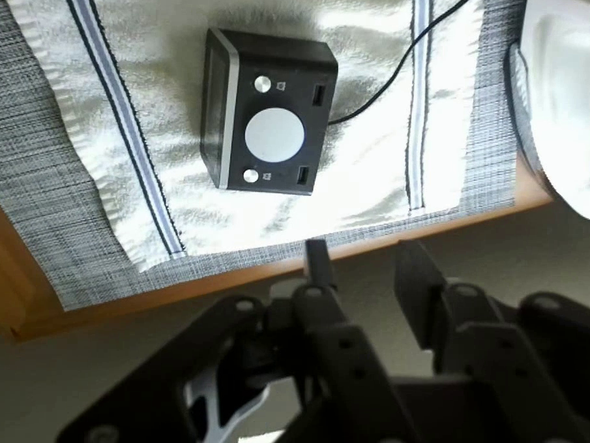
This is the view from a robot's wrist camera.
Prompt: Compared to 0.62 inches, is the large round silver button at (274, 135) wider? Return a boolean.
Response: True

